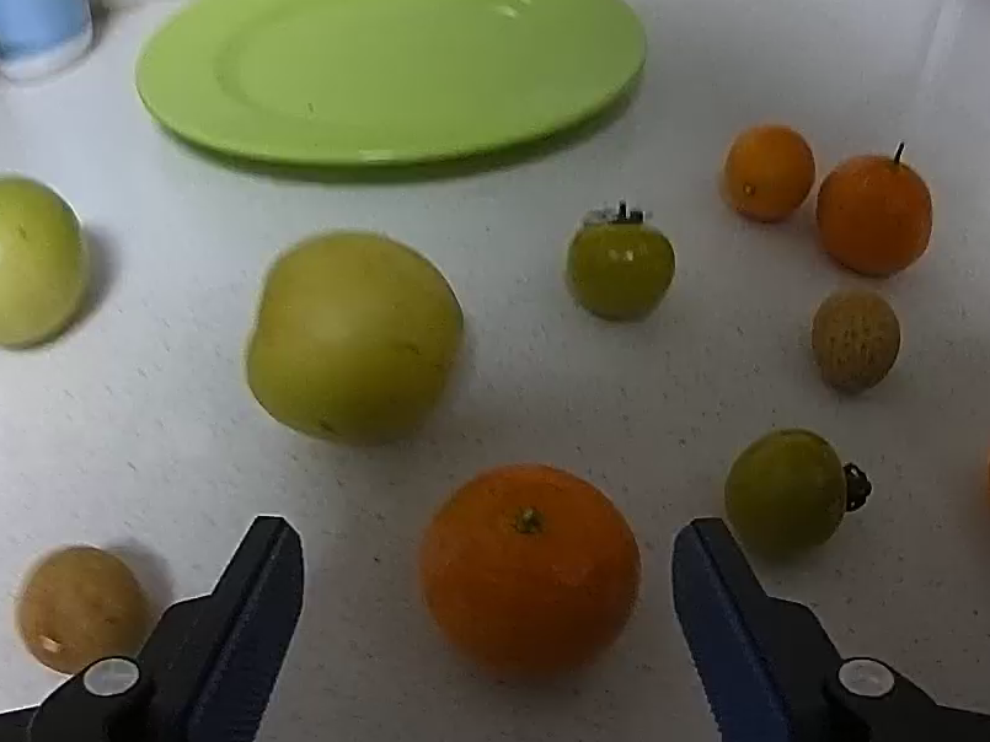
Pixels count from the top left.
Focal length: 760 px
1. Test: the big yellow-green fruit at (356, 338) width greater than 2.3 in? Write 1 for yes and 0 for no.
0
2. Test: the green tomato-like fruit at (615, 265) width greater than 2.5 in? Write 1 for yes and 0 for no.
0
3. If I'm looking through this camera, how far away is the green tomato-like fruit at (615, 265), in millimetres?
approximately 199 mm
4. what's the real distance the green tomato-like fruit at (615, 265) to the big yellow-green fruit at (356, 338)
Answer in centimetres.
approximately 8 cm
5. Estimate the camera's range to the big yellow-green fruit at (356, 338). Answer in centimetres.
approximately 15 cm
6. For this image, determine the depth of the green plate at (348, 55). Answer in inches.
approximately 12 in
